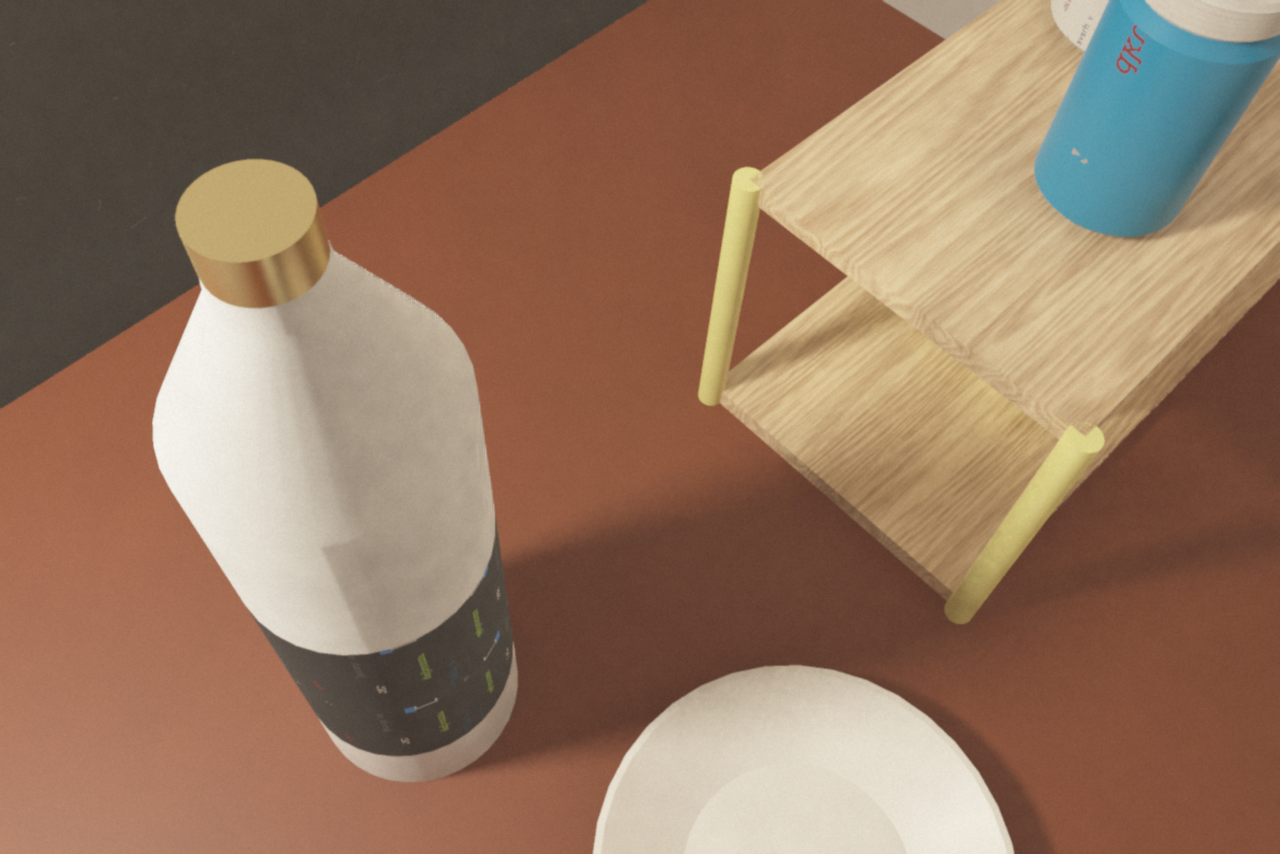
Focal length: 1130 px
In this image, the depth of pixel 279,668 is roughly 512 millimetres.
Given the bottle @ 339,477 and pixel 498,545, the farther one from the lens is pixel 498,545.
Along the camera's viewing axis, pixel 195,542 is 543 millimetres out.
